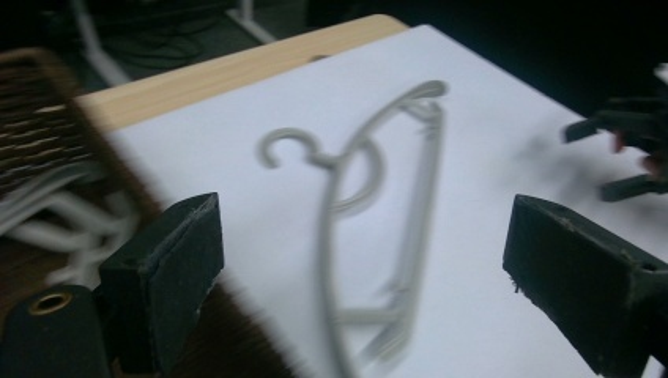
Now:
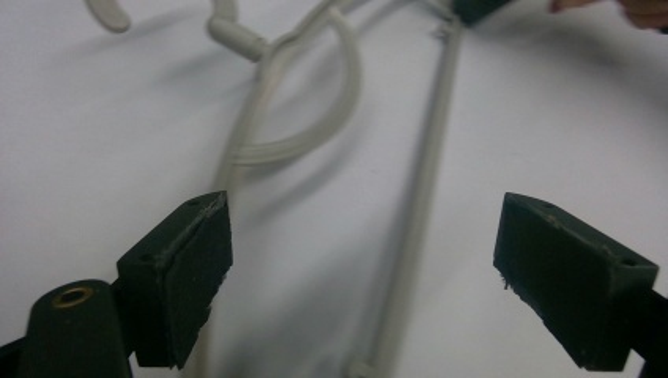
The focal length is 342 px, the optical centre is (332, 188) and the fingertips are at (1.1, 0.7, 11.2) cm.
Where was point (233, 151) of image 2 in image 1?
[327, 206]
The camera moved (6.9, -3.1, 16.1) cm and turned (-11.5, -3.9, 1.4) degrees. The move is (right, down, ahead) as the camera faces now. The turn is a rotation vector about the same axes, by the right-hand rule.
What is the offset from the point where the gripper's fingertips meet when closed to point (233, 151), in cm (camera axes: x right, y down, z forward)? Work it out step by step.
In image 1: (327, 206)
Lens distortion: small
Without the rotation = (327, 206) rotated by (11.5, 3.9, -1.4) degrees = (350, 137)
Shift in x = 350 - 233 = 117 px
Pixels from centre = 350 - 332 = 18 px
Depth = (focal length * move right - pixels from centre * move ahead) / shift = (342 * 6.9 - 18 * 16.1) / 117 = (2359.8 - 289.8) / 117 = 2070 / 117 = 17.7 cm
Right of the camera = (x - centre x) * depth / focal length = (233 - 332) * 17.7 / 342 = -5.1 cm
Down from the camera = (y - centre y) * depth / focal length = (151 - 188) * 17.7 / 342 = -1.9 cm
Offset = (right, down, depth) - fingertips = (-5.1, -1.9, 17.7) - (1.1, 0.7, 11.2) = (-6.2, -2.6, 6.5) cm
Between the fingers? no
